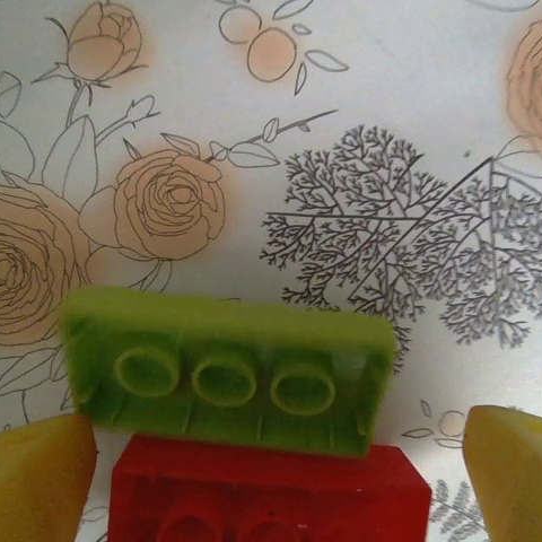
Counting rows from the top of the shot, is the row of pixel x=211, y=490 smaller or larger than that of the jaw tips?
larger
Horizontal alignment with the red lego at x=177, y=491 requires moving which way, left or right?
left
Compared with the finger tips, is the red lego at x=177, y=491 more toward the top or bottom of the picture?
bottom
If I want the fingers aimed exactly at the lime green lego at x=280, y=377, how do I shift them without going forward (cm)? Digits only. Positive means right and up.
0.0, 1.6
